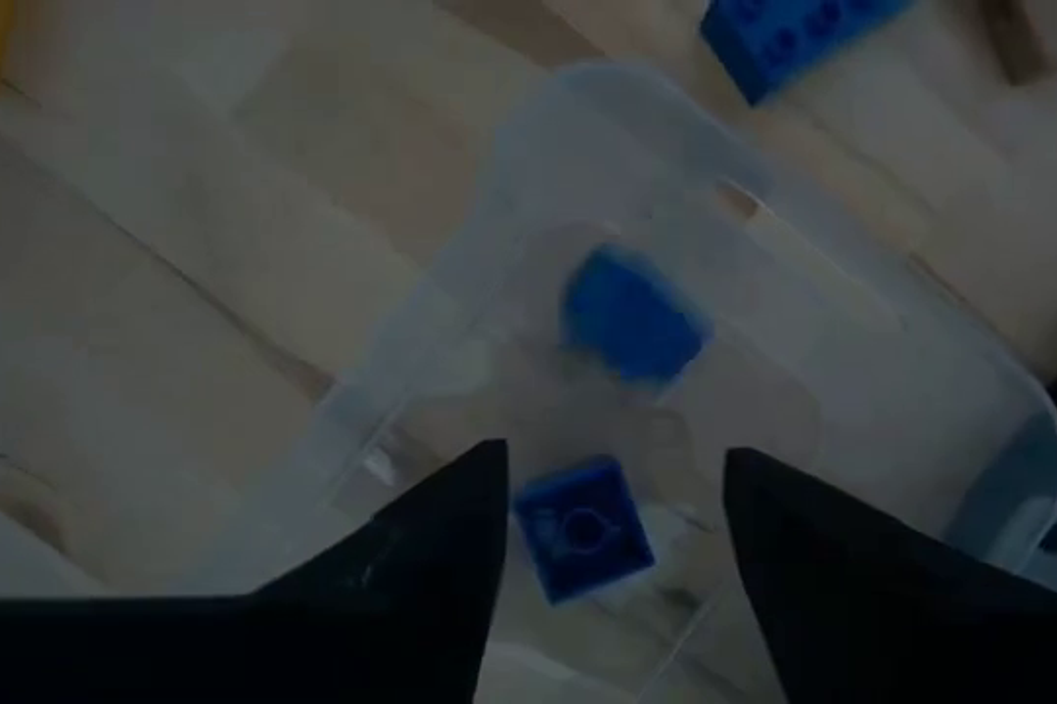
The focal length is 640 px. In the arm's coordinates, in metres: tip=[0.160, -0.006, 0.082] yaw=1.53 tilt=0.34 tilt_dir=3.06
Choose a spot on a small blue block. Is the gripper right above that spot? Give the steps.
Small blue block: pixel (586, 538)
Going straight down, the gripper lands at: (592, 408)
Gap right in the image ≈ -0.003 m
Gap up in the image ≈ -0.034 m
Image right, in the arm's axes = (cos(yaw), sin(yaw)) = (cos(1.53), sin(1.53)) = (0.041, 0.999)
Image up, in the arm's axes = (-sin(yaw), cos(yaw)) = (-0.999, 0.041)
Move = gap right · image right + gap up · image up = -0.003 · (0.041, 0.999) + (-0.034) · (-0.999, 0.041) = (0.034, -0.004) m
New position = tip + move = (0.160, -0.006) + (0.034, -0.004) = (0.194, -0.010) m
Length of the move = √(0.034² + (-0.004)²) = 0.034 m
Lined up (within 0.02 m)? 0.034 ≥ 0.02, so no
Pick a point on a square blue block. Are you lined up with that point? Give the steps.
Square blue block: pixel (629, 321)
Going straight down, the gripper lands at: (592, 408)
Gap right in the image ≈ 0.009 m
Gap up in the image ≈ 0.026 m
Image right, in the arm's axes = (cos(yaw), sin(yaw)) = (cos(1.53), sin(1.53)) = (0.041, 0.999)
Image up, in the arm's axes = (-sin(yaw), cos(yaw)) = (-0.999, 0.041)
Move = gap right · image right + gap up · image up = 0.009 · (0.041, 0.999) + 0.026 · (-0.999, 0.041) = (-0.026, 0.010) m
New position = tip + move = (0.160, -0.006) + (-0.026, 0.010) = (0.134, 0.004) m
Length of the move = √((-0.026)² + 0.010²) = 0.028 m
Lined up (within 0.02 m)? 0.028 ≥ 0.02, so no
